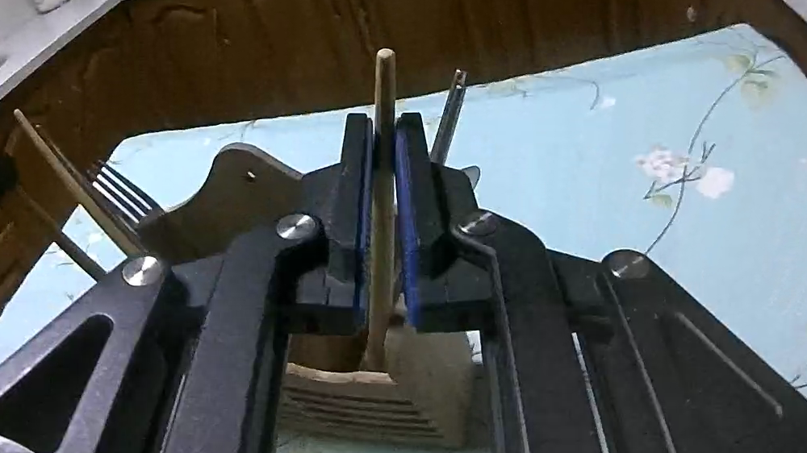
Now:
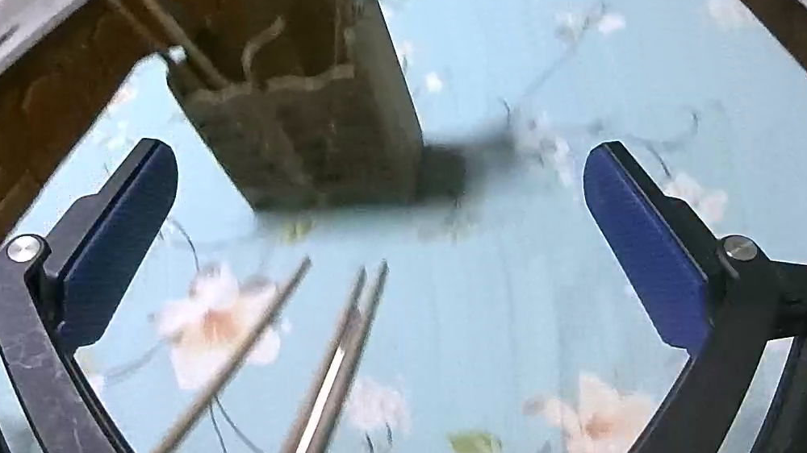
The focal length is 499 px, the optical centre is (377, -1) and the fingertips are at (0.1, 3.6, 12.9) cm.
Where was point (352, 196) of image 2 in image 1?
[376, 437]
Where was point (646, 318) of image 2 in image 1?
out of view
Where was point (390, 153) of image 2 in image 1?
[432, 415]
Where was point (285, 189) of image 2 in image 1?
[287, 417]
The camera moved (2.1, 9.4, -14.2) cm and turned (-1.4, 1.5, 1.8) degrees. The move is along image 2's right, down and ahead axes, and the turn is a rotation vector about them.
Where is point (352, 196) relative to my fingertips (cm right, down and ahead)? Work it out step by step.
Match in image 1: (376, 437)
Lens distortion: too large to triangulate
Depth ≈ 34.7 cm
Right of the camera ≈ -1.9 cm
Down from the camera ≈ 14.5 cm
From the fingertips = (right, down, depth) − fingertips = (-1.9, 14.5, 34.7) − (0.1, 3.6, 12.9) = (-2.0, 10.9, 21.8) cm
If I closed now, would that point be between the fingertips? no
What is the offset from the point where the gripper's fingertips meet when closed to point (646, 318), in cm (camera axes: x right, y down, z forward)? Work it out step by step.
Match in image 1: out of view, so can't triangulate
Depth ≈ 18.9 cm
Right of the camera ≈ 13.9 cm
Down from the camera ≈ 16.5 cm
From the fingertips = (right, down, depth) − fingertips = (13.9, 16.5, 18.9) − (0.1, 3.6, 12.9) = (13.8, 12.9, 6.0) cm
If I closed now, would that point be between the fingertips? no
